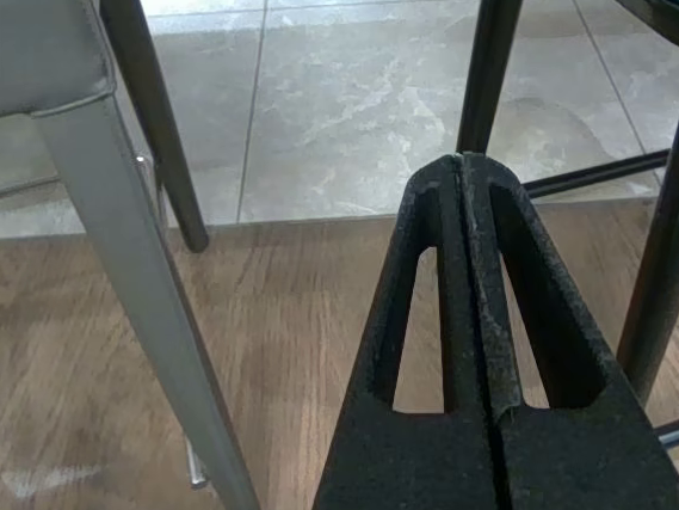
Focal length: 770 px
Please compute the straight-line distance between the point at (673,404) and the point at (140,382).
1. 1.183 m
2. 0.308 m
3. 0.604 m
3
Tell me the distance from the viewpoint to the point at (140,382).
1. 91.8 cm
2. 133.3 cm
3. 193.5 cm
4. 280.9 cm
1
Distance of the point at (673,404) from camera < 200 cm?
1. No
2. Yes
2
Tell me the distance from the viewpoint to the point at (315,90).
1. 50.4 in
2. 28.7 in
1
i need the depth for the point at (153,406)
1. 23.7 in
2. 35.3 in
2
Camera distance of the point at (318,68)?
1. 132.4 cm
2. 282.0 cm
1
